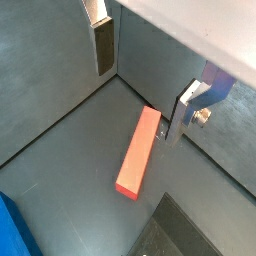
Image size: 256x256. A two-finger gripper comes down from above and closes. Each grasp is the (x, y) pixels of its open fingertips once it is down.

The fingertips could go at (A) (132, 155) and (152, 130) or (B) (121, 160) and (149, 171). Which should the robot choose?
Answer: B

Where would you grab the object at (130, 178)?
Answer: [[126, 143], [154, 157]]

